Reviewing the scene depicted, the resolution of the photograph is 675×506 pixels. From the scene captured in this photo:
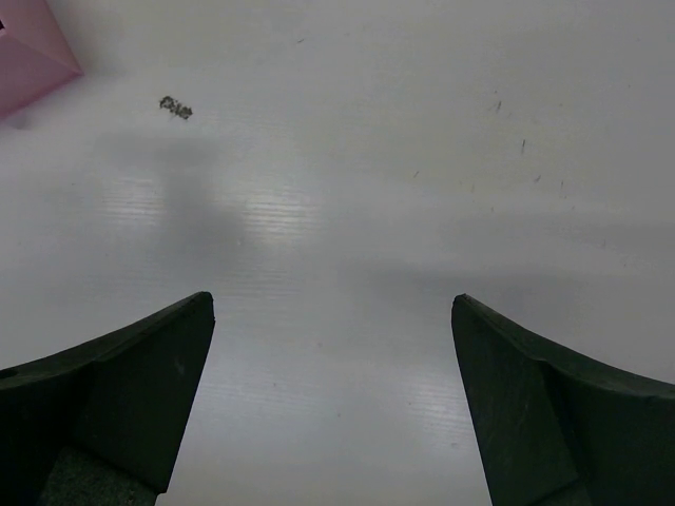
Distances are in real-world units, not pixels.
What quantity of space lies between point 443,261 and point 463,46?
17.2 centimetres

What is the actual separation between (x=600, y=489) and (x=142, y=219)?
0.358 m

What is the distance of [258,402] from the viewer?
35.2 cm

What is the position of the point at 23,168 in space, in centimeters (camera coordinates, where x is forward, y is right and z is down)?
(34.9, -27.5, -7.0)

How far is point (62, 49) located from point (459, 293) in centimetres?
37.7

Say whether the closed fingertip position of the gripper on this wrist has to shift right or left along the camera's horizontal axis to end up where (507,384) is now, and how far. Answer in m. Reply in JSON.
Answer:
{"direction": "right", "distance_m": 0.044}

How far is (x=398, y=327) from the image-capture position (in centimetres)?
34.2

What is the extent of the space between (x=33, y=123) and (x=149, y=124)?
0.101 m

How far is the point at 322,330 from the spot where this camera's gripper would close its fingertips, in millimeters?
202

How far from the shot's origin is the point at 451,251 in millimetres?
336

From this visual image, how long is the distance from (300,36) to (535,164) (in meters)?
0.215

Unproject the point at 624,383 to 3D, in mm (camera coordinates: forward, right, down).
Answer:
(72, 49, 23)

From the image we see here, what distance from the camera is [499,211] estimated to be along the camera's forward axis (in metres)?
0.332

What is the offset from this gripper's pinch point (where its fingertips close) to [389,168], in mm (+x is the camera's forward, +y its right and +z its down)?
(185, 40, -85)

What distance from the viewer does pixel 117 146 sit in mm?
344

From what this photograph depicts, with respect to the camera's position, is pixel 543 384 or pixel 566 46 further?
pixel 566 46

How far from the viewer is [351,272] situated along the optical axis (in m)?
0.341

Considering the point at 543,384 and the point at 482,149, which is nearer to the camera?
the point at 543,384

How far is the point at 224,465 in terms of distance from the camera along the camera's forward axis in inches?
14.05

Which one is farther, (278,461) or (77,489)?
(278,461)

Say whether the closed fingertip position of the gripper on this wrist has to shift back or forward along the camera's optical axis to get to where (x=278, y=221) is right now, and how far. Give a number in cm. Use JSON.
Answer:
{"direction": "forward", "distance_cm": 19.2}

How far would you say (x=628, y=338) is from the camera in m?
0.333

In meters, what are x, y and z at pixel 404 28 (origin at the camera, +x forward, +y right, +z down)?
(0.327, 0.046, -0.176)

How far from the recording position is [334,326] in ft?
1.129

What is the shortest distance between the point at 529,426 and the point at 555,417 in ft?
0.040
